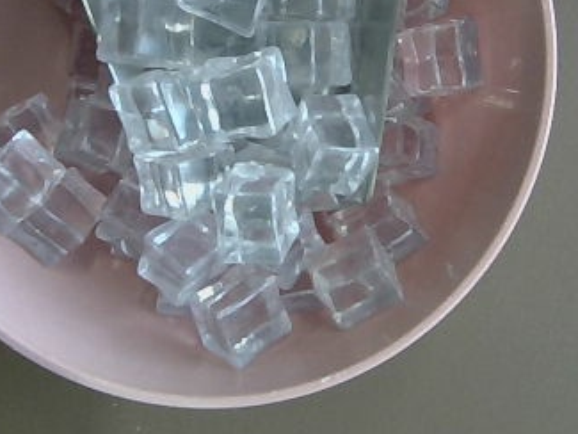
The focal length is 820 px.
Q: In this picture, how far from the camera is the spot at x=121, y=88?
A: It's about 24.7 cm away.
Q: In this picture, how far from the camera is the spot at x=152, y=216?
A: It's about 27.2 cm away.
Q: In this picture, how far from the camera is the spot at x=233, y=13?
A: It's about 23.7 cm away.
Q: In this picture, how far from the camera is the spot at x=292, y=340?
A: It's about 27.3 cm away.
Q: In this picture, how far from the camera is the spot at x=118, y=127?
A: It's about 27.9 cm away.
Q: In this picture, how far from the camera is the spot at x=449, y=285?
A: It's about 25.0 cm away.
